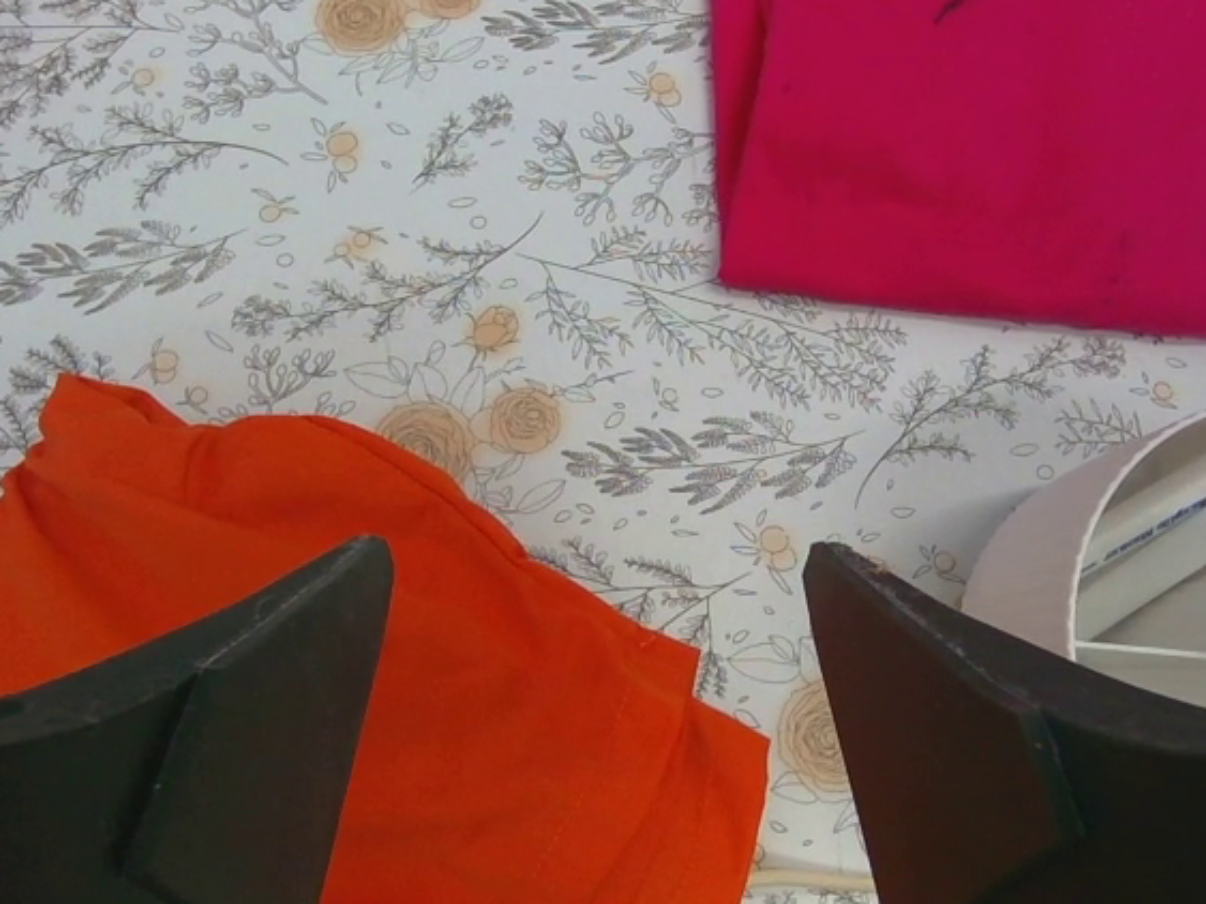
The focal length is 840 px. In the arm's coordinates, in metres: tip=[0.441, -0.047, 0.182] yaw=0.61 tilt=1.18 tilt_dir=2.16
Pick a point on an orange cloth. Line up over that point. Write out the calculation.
Orange cloth: pixel (551, 804)
Where the gripper would land: (586, 633)
Gap right in the image: about -0.010 m
Gap up in the image: about -0.051 m
Image right, in the arm's axes = (cos(yaw), sin(yaw)) = (cos(0.61), sin(0.61)) = (0.820, 0.573)
Image up, in the arm's axes = (-sin(yaw), cos(yaw)) = (-0.573, 0.820)
Move = gap right * image right + gap up * image up = -0.010 * (0.820, 0.573) + (-0.051) * (-0.573, 0.820) = (0.021, -0.048) m
Goal = tip + move = (0.441, -0.047) + (0.021, -0.048) = (0.462, -0.095) m
Distance to move = sqrt(0.021^2 + (-0.048)^2) = 0.052 m
Already lined up (within 0.02 m)? 0.052 >= 0.02, so no
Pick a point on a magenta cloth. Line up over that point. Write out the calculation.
Magenta cloth: pixel (999, 127)
Where the gripper would land: (586, 633)
Gap right in the image: about 0.166 m
Gap up in the image: about 0.200 m
Image right, in the arm's axes = (cos(yaw), sin(yaw)) = (cos(0.61), sin(0.61)) = (0.820, 0.573)
Image up, in the arm's axes = (-sin(yaw), cos(yaw)) = (-0.573, 0.820)
Move = gap right * image right + gap up * image up = 0.166 * (0.820, 0.573) + 0.200 * (-0.573, 0.820) = (0.022, 0.259) m
Goal = tip + move = (0.441, -0.047) + (0.022, 0.259) = (0.463, 0.212) m
Distance to move = sqrt(0.022^2 + 0.259^2) = 0.260 m
Already lined up (within 0.02 m)? 0.260 >= 0.02, so no
